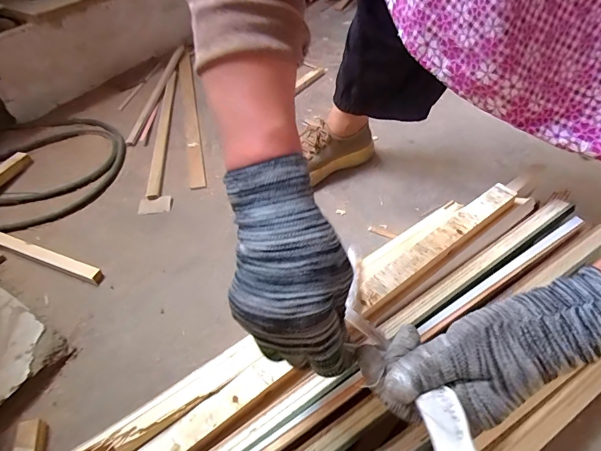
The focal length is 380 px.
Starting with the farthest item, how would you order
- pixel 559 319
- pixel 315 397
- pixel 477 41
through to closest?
1. pixel 477 41
2. pixel 315 397
3. pixel 559 319

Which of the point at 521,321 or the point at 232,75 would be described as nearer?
the point at 521,321

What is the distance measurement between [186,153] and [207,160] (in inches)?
2.22

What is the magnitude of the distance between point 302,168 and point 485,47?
0.28 m

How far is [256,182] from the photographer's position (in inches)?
10.01

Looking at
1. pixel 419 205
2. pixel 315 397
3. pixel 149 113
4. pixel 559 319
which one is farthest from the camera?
pixel 149 113

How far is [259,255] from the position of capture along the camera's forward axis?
0.26 meters

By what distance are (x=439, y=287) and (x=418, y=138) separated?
0.52m

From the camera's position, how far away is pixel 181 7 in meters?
1.29

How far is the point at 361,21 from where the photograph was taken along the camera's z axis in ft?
1.87

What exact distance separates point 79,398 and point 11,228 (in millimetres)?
410

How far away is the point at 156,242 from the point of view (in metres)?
0.69

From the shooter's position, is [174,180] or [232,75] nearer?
[232,75]

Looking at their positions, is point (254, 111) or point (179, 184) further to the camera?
point (179, 184)

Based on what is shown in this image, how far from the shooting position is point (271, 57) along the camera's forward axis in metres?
0.26

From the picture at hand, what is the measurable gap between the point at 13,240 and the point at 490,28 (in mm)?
790

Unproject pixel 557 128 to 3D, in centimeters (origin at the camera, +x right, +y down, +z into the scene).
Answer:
(29.1, -11.0, 44.0)

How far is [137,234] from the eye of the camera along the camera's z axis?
69.9cm

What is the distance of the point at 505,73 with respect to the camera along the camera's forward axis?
1.333 feet

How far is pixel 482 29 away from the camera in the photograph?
15.42 inches

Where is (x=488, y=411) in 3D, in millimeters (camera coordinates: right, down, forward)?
(110, 109, 223)

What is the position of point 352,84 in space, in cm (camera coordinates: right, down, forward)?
(8.8, -23.9, 65.7)

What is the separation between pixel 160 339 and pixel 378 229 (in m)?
0.40
